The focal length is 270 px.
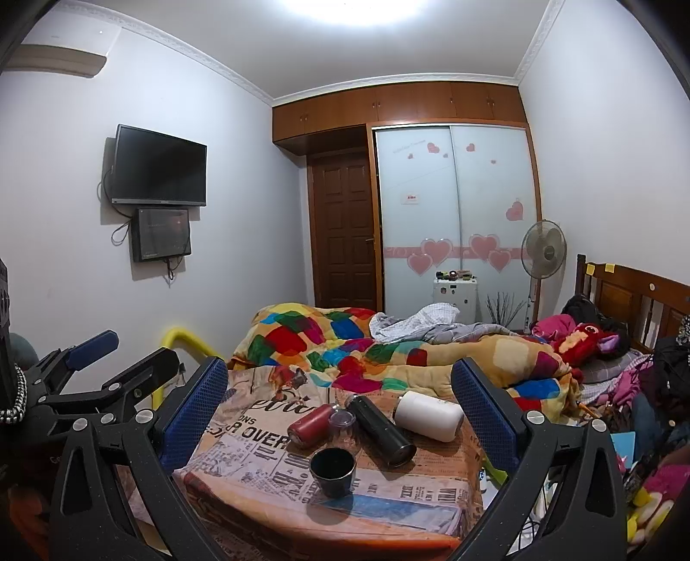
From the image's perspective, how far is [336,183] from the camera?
3.017 m

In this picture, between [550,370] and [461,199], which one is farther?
[461,199]

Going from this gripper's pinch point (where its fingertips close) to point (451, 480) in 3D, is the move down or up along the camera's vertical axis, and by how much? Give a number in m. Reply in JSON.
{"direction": "down", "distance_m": 0.313}

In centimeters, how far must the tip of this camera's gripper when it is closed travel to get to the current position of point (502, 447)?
8.7

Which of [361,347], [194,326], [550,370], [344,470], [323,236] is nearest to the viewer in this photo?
[344,470]

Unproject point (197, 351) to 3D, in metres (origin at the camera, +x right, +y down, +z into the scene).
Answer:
(-0.937, 0.447, 1.593)

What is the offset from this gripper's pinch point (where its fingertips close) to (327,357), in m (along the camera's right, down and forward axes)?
(-0.039, 0.268, 0.976)

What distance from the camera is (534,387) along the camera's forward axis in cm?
61.9

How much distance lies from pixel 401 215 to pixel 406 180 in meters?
0.329

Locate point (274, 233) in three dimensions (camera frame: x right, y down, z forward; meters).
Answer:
(-0.627, -0.522, 2.605)

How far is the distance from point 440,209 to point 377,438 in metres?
2.122

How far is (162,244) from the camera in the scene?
4.158ft

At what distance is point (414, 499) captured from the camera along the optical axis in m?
0.328

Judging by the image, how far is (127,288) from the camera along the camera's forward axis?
1103mm

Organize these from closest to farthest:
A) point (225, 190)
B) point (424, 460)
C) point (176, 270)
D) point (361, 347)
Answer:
point (424, 460), point (361, 347), point (176, 270), point (225, 190)

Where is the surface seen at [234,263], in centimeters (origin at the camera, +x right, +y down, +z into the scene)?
(-81.1, -17.3, 202.3)

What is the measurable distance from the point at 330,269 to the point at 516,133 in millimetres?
2573

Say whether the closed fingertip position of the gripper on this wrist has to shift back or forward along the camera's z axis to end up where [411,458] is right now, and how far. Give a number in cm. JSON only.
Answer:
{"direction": "forward", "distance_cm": 28.8}

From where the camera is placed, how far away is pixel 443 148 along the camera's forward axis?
6.620 ft

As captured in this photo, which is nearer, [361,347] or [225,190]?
[361,347]

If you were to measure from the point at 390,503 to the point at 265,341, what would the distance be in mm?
843

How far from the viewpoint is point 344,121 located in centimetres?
221.0

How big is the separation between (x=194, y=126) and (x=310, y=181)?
179.3cm

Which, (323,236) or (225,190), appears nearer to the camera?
(225,190)

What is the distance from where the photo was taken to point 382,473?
402mm

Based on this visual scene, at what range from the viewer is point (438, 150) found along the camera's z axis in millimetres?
2037

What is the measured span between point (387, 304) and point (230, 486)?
2.198 m
